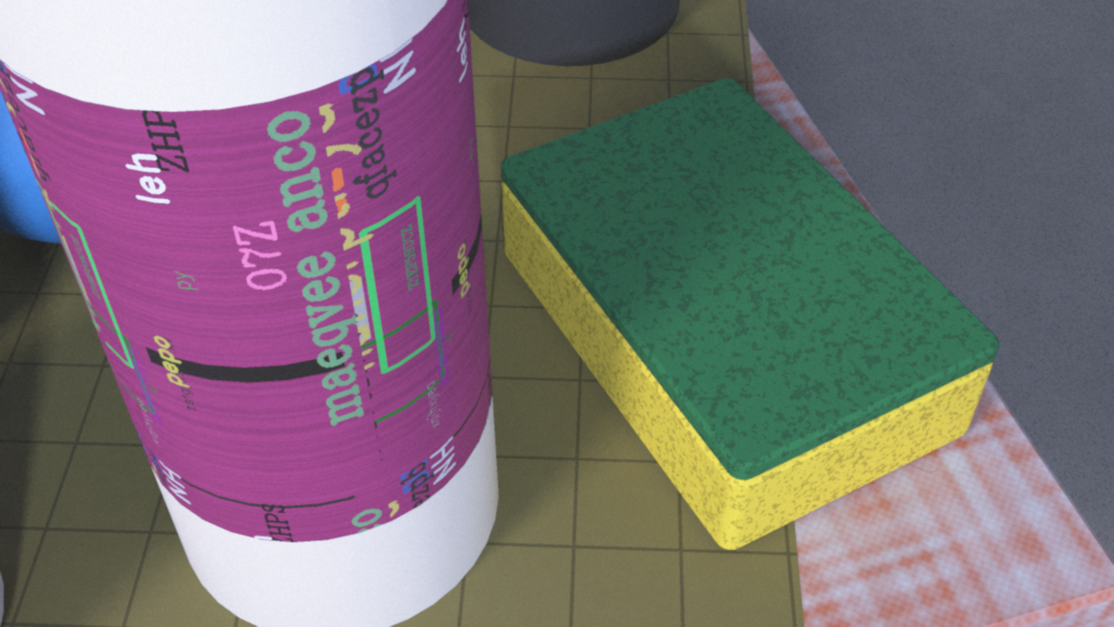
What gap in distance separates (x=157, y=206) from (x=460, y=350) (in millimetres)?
73

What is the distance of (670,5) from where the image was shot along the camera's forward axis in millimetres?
435

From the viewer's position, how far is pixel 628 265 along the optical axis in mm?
321

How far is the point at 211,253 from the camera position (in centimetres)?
20.2

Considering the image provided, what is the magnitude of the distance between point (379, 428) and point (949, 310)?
0.472 feet

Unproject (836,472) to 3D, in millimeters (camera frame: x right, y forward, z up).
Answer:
(65, 305, -37)

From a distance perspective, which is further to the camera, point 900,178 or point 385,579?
point 900,178

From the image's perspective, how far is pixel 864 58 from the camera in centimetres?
145.2

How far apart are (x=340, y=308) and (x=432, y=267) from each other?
0.02m

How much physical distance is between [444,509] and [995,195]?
1136mm

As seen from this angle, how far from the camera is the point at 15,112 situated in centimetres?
19.9

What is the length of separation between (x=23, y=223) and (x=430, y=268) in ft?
0.55

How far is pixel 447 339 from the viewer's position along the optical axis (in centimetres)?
24.4

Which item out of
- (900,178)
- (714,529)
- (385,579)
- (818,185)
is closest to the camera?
(385,579)

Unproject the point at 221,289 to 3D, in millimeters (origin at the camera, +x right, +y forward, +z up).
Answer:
(-53, 208, 4)

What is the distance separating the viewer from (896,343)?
0.30 meters

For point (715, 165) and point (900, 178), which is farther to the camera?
point (900, 178)

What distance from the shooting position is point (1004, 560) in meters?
0.31

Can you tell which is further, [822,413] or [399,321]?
[822,413]

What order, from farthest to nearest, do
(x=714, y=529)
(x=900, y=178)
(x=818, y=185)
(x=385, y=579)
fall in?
1. (x=900, y=178)
2. (x=818, y=185)
3. (x=714, y=529)
4. (x=385, y=579)

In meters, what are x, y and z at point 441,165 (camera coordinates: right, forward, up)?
(-0.019, 0.215, 0.024)

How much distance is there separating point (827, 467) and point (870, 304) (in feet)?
0.14

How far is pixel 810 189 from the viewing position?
1.111 ft
